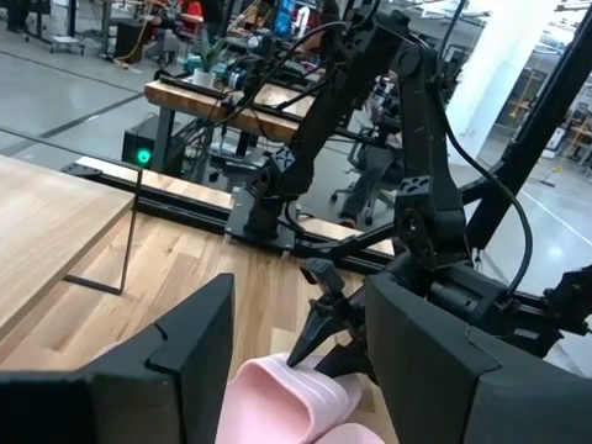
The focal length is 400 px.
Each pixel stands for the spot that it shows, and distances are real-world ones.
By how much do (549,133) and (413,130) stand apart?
26.5 cm

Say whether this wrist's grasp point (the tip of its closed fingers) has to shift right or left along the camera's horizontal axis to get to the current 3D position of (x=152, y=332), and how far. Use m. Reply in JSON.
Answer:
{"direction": "left", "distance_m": 0.028}

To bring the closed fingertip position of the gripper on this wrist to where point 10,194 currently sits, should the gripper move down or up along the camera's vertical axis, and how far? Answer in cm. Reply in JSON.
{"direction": "up", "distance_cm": 4.8}

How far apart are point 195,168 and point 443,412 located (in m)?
2.724

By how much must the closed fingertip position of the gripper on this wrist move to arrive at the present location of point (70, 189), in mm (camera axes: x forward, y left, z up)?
(309, 248, 56)

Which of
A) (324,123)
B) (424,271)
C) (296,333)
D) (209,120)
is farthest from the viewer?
(209,120)

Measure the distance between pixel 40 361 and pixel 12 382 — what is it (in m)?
0.450

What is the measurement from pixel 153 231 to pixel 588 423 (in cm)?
69.2

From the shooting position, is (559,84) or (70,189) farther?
(559,84)

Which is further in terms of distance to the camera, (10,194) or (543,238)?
(543,238)

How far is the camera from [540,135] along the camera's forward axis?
24.67 inches

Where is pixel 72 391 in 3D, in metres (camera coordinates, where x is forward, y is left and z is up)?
(0.034, 0.020, -0.015)

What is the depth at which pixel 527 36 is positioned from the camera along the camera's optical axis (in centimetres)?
404.6

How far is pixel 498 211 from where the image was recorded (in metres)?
0.692

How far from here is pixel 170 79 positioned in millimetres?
1843

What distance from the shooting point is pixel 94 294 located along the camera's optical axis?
0.501 metres

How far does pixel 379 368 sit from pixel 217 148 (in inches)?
123.43

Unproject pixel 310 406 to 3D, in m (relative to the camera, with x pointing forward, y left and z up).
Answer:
(0.373, -0.013, -0.173)

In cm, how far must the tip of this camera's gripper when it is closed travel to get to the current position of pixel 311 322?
32.8

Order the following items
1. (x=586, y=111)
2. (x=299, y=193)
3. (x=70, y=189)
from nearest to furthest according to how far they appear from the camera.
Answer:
(x=70, y=189), (x=299, y=193), (x=586, y=111)

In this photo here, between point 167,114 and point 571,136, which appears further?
point 571,136

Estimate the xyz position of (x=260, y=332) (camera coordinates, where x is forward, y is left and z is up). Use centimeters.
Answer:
(53.5, 4.8, -14.9)

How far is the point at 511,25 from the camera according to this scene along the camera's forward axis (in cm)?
407.2

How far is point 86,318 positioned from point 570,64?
0.731m

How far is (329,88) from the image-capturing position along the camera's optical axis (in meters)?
0.593

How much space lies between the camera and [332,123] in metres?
0.621

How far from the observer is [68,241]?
0.341 m
